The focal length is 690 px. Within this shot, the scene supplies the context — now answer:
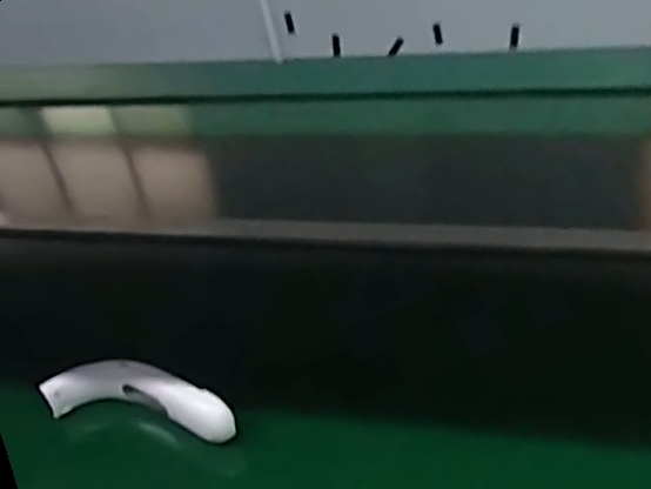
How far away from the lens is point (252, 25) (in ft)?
1.11

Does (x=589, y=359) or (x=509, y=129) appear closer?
(x=589, y=359)

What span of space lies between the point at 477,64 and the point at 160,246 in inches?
22.74

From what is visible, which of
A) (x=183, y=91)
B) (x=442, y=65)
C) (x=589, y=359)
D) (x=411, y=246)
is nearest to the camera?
(x=411, y=246)

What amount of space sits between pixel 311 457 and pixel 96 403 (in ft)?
0.73

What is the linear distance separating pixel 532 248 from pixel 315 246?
0.27 metres

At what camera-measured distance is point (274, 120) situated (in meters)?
1.37

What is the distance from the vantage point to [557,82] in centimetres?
113.9

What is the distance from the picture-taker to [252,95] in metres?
1.27

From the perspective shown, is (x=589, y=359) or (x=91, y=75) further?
(x=91, y=75)

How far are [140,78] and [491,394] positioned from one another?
29.63 inches

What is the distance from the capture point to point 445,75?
1134 millimetres

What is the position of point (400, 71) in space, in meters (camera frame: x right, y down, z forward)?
(0.122, -0.282, 1.124)

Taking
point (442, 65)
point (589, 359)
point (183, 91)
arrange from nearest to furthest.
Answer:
point (589, 359) < point (442, 65) < point (183, 91)

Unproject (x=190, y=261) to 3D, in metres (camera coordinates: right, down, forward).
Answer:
(-0.180, 0.023, 0.921)

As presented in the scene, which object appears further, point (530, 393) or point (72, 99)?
point (72, 99)

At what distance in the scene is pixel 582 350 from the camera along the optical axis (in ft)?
3.14

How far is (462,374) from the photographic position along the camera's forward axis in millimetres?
983

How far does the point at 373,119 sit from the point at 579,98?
361 mm

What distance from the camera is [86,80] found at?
1.17 metres

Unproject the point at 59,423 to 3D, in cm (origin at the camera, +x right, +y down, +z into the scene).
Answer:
(-26.7, 18.0, 69.3)

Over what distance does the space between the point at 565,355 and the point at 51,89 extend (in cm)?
95.8

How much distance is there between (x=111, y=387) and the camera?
672mm
